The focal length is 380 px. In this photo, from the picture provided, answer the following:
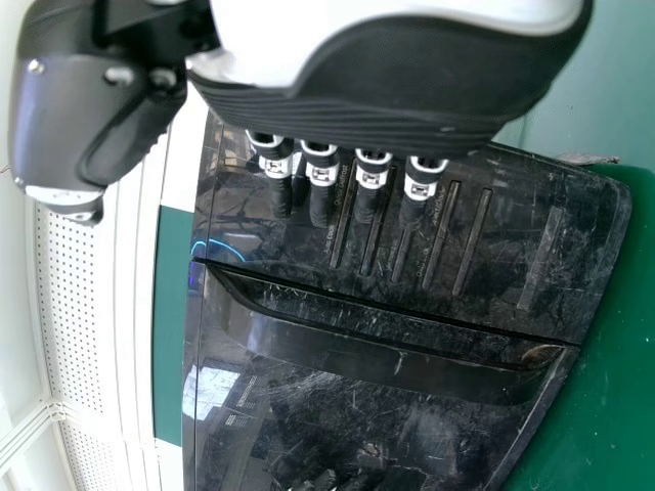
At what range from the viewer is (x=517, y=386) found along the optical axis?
191 mm

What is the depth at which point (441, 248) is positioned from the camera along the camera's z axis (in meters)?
0.191

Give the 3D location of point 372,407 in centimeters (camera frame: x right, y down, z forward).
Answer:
(0.8, 8.2, 17.6)

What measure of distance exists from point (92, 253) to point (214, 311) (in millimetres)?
596

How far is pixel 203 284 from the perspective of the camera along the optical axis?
185 mm

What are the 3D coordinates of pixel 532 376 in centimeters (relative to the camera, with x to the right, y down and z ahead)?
(10.0, 7.8, 19.6)

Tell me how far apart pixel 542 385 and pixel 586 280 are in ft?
0.215

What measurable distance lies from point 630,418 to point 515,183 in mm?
133

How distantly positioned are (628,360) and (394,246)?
13.7 centimetres

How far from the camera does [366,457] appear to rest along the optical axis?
0.186 meters

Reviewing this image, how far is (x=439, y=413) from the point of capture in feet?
0.581

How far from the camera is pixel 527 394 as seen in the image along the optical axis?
0.193 m

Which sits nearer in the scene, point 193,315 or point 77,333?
point 193,315

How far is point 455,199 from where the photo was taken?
0.608ft

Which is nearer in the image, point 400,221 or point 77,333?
point 400,221

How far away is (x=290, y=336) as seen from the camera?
176 millimetres

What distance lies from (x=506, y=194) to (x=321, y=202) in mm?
91

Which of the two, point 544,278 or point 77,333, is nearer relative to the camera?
point 544,278

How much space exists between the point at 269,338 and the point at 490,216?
0.123m

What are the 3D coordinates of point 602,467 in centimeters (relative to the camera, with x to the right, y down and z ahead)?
(12.8, 11.9, 15.2)

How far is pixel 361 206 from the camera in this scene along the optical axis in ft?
0.604
